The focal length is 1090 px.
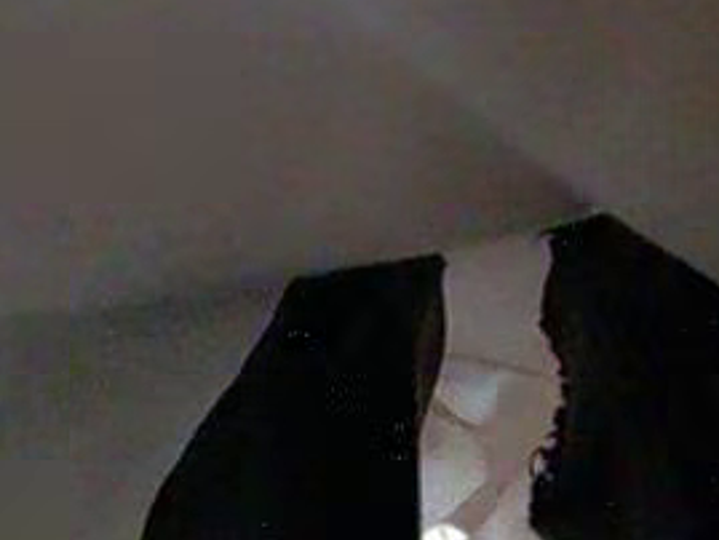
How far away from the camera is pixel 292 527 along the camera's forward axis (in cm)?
6.6

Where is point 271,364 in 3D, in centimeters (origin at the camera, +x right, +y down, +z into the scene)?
(-0.5, 0.6, 7.0)

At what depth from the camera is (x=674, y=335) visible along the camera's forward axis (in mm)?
68

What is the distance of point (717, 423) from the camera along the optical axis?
64 mm

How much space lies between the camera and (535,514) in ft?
0.254

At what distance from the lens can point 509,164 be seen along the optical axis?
2.81 inches

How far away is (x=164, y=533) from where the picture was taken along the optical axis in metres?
0.067

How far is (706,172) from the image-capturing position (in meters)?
0.068

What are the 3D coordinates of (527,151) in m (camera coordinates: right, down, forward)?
(0.011, -0.008, 0.071)

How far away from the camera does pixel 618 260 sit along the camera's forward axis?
72mm

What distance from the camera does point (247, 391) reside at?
71 millimetres
